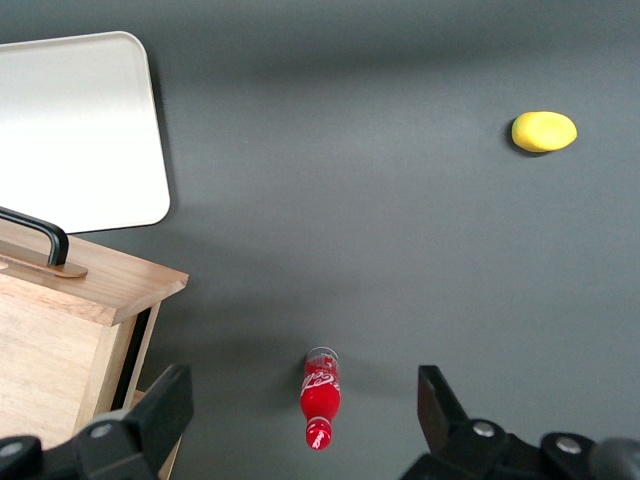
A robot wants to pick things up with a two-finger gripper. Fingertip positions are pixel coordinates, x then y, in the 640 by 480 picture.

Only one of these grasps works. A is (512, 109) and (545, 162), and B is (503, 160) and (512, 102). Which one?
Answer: A

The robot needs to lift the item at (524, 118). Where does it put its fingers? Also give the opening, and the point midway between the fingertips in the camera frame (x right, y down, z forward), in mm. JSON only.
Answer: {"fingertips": [[535, 160], [543, 108]], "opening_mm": 72, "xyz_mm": [303, -150, 541]}

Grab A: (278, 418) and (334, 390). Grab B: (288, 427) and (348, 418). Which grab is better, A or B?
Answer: B

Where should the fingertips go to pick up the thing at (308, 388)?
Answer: [[292, 423], [342, 415]]

